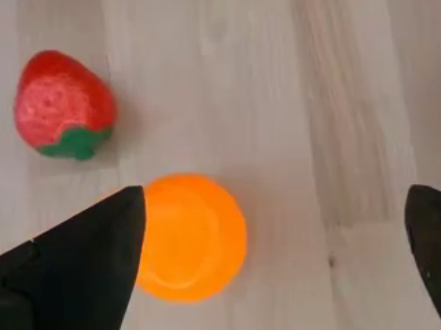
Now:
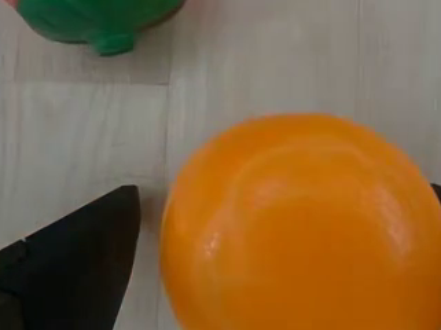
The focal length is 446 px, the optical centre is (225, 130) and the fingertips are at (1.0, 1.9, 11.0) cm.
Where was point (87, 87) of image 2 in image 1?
[78, 174]
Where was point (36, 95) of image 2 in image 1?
[53, 182]
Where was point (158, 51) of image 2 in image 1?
[111, 151]
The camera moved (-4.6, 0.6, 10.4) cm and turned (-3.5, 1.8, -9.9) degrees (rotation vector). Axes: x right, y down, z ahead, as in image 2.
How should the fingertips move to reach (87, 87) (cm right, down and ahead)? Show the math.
Match in image 1: (78, 174)
Lens distortion: small
Without the rotation = (78, 174) rotated by (3.5, -1.8, 9.9) degrees = (60, 120)
Parallax in y = 120 - 87 = 33 px
Pixels from centre = 120 - 130 = -10 px
Depth = (focal length · move down - pixels from centre · move ahead) / parallax = (446 · 0.6 - (-10) · 10.4) / 33 = (267.6 - (-104)) / 33 = 371.6 / 33 = 11.3 cm
Right of the camera = (x - centre x) · depth / focal length = (87 - 225) · 11.3 / 446 = -3.5 cm
Down from the camera = (y - centre y) · depth / focal length = (87 - 130) · 11.3 / 446 = -1.1 cm
From the fingertips = (right, down, depth) - fingertips = (-3.5, -1.1, 11.3) - (1.0, 1.9, 11.0) = (-4.5, -3.0, 0.3) cm
Between the fingers? no
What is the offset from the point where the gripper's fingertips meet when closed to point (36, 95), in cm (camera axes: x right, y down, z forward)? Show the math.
Match in image 1: (53, 182)
Lens distortion: small
Without the rotation = (53, 182) rotated by (3.5, -1.8, 9.9) degrees = (33, 123)
Parallax in y = 123 - 95 = 28 px
Pixels from centre = 123 - 130 = -7 px
Depth = (focal length · move down - pixels from centre · move ahead) / parallax = (446 · 0.6 - (-7) · 10.4) / 28 = (267.6 - (-72.8)) / 28 = 340.4 / 28 = 12.2 cm
Right of the camera = (x - centre x) · depth / focal length = (36 - 225) · 12.2 / 446 = -5.2 cm
Down from the camera = (y - centre y) · depth / focal length = (95 - 130) · 12.2 / 446 = -1.0 cm
From the fingertips = (right, down, depth) - fingertips = (-5.2, -1.0, 12.2) - (1.0, 1.9, 11.0) = (-6.2, -2.9, 1.2) cm
Between the fingers? no
